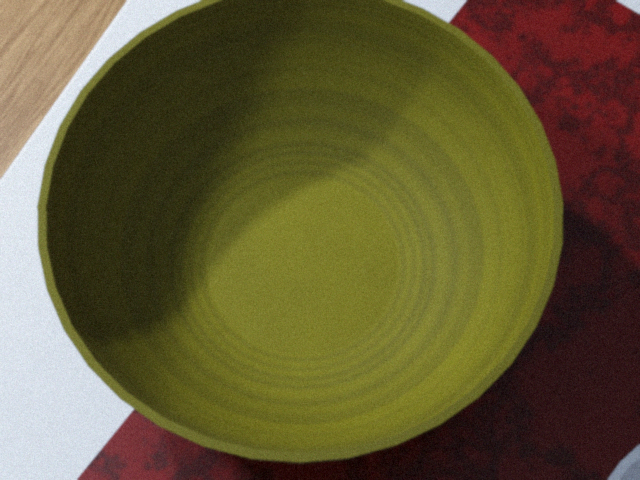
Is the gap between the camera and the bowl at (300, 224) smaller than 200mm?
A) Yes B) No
B)
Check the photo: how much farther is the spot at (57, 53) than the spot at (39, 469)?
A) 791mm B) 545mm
A)
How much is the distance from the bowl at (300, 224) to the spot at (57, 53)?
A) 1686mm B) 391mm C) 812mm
C)
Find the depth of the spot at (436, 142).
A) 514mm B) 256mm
A)
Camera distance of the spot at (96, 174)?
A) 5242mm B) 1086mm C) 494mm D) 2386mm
C)
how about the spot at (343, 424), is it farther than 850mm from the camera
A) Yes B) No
B)
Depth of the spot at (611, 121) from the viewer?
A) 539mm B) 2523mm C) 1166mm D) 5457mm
A)
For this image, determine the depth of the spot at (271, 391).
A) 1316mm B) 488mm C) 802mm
B)
